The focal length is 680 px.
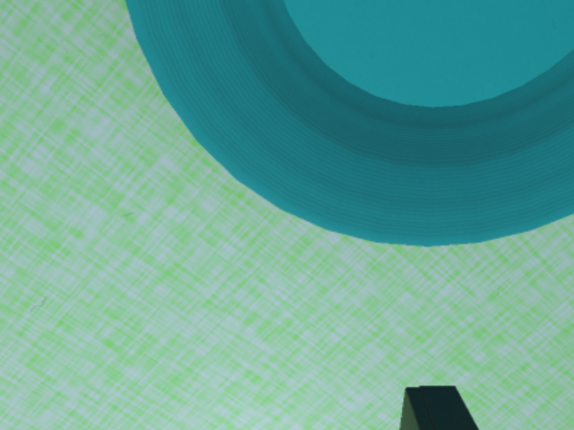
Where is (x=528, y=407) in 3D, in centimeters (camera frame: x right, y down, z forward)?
(8.8, 7.0, 25.5)

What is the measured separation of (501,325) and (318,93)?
0.355 feet

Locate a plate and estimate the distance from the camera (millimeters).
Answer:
(413, 35), 186 millimeters

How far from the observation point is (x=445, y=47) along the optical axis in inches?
7.45

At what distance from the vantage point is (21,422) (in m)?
0.23

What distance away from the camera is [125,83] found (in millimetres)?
185

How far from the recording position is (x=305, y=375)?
236 mm

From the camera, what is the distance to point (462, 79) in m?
0.19

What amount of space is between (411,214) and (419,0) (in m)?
0.06

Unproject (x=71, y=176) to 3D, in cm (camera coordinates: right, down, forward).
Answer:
(-6.3, -1.1, 19.4)

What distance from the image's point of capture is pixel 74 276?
20.8cm

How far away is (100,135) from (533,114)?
0.12 metres

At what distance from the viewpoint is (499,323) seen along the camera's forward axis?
0.778ft

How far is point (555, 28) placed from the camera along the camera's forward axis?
191 millimetres
